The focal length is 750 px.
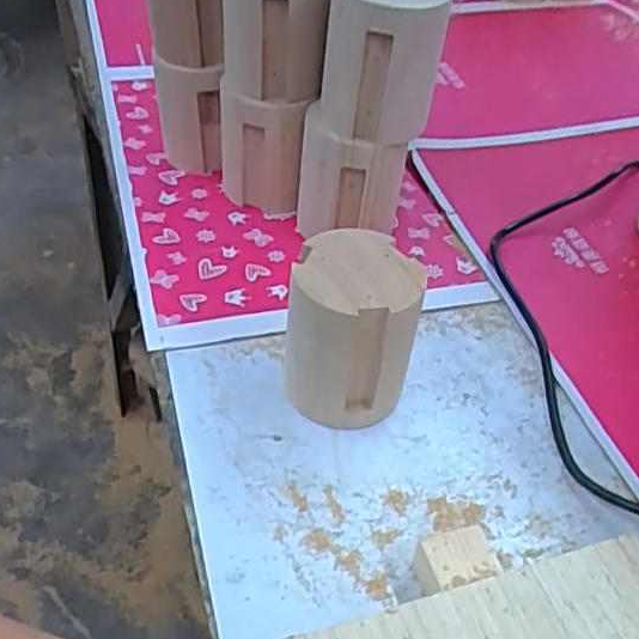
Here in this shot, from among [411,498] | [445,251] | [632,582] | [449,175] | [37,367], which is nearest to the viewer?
[632,582]

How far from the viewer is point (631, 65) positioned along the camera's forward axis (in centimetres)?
91.9

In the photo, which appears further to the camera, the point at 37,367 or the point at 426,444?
the point at 37,367

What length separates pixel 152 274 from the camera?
570 millimetres

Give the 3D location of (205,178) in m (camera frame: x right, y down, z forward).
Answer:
(-0.101, -0.124, 0.665)

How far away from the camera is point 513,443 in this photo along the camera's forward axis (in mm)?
479

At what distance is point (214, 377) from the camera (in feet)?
1.647

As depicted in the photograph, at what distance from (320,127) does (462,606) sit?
0.353m

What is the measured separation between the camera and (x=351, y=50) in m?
0.521

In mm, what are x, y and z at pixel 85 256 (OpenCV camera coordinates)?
(-497, -134, 1611)

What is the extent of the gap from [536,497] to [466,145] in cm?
42.0

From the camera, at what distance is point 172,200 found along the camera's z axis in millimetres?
646

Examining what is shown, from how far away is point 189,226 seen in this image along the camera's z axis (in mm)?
618

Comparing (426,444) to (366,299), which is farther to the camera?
(426,444)

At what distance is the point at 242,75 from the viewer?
0.592 metres

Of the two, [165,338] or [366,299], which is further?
[165,338]

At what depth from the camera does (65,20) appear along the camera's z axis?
57.40 inches

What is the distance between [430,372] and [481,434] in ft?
0.189

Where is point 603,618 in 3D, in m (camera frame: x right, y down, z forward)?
(0.139, 0.146, 0.364)

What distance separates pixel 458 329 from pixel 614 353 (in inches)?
4.59

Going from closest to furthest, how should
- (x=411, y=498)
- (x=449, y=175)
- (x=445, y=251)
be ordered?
(x=411, y=498)
(x=445, y=251)
(x=449, y=175)

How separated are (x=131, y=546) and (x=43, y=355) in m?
0.442

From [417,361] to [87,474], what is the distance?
856 mm
